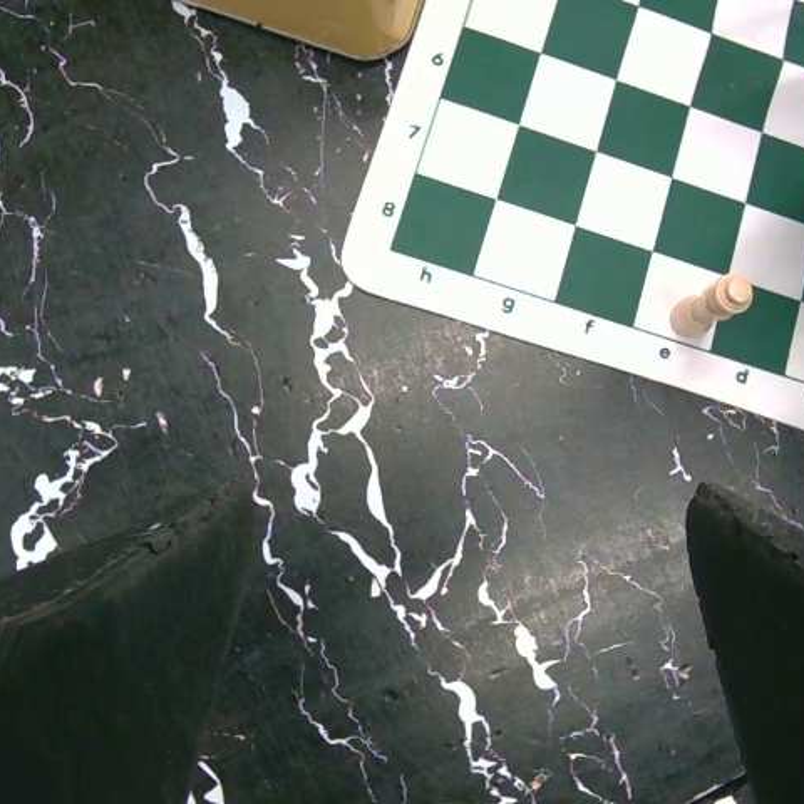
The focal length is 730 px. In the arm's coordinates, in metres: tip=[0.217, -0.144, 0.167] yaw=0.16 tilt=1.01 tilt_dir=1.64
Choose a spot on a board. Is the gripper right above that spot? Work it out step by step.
Board: pixel (642, 146)
Spot straight below the gripper: (417, 499)
Error right in the image ≈ 0.099 m
Error up in the image ≈ 0.160 m
Image right, in the arm's axes = (cos(yaw), sin(yaw)) = (cos(0.16), sin(0.16)) = (0.987, 0.159)
Image up, in the arm's axes = (-sin(yaw), cos(yaw)) = (-0.159, 0.987)
Move = error right × image right + error up × image up = 0.099 × (0.987, 0.159) + 0.160 × (-0.159, 0.987) = (0.072, 0.174) m
Target = tip + move = (0.217, -0.144) + (0.072, 0.174) = (0.289, 0.030) m
Length of the move = √(0.072² + 0.174²) = 0.188 m
Lined up (within 0.02 m)? 0.188 ≥ 0.02, so no
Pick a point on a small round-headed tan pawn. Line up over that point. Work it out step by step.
Small round-headed tan pawn: pixel (707, 309)
Spot straight below the gripper: (417, 499)
Error right in the image ≈ 0.113 m
Error up in the image ≈ 0.077 m
Image right, in the arm's axes = (cos(yaw), sin(yaw)) = (cos(0.16), sin(0.16)) = (0.987, 0.159)
Image up, in the arm's axes = (-sin(yaw), cos(yaw)) = (-0.159, 0.987)
Move = error right × image right + error up × image up = 0.113 × (0.987, 0.159) + 0.077 × (-0.159, 0.987) = (0.099, 0.094) m
Target = tip + move = (0.217, -0.144) + (0.099, 0.094) = (0.316, -0.050) m
Length of the move = √(0.099² + 0.094²) = 0.137 m
Lined up before the move (within 0.02 m)? 0.137 ≥ 0.02, so no
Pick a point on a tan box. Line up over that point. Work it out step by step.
Tan box: pixel (360, 37)
Spot straight below the gripper: (417, 499)
Error right in the image ≈ -0.029 m
Error up in the image ≈ 0.192 m
Image right, in the arm's axes = (cos(yaw), sin(yaw)) = (cos(0.16), sin(0.16)) = (0.987, 0.159)
Image up, in the arm's axes = (-sin(yaw), cos(yaw)) = (-0.159, 0.987)
Move = error right × image right + error up × image up = -0.029 × (0.987, 0.159) + 0.192 × (-0.159, 0.987) = (-0.059, 0.185) m
Target = tip + move = (0.217, -0.144) + (-0.059, 0.185) = (0.158, 0.041) m
Length of the move = √((-0.059)² + 0.185²) = 0.194 m
Lined up before the move (within 0.02 m)? 0.194 ≥ 0.02, so no
